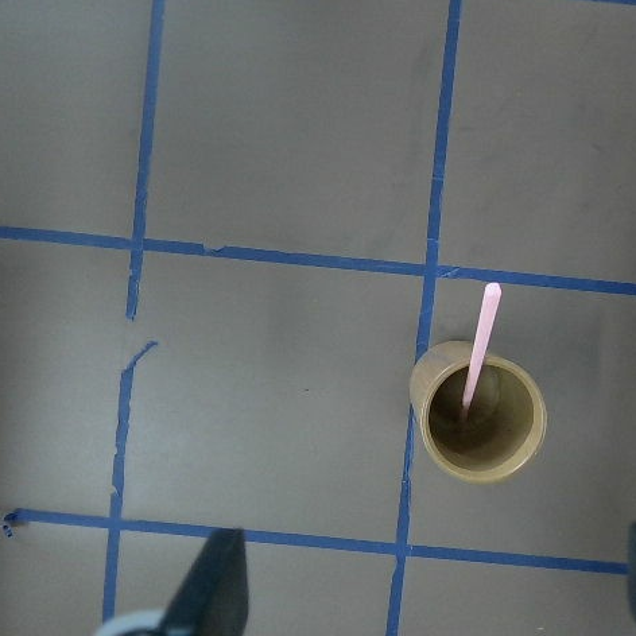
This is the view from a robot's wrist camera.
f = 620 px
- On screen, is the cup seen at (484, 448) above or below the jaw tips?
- above
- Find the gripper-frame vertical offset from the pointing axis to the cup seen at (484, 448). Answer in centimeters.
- 6.9 cm down
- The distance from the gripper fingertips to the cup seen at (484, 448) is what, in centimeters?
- 30.9 cm
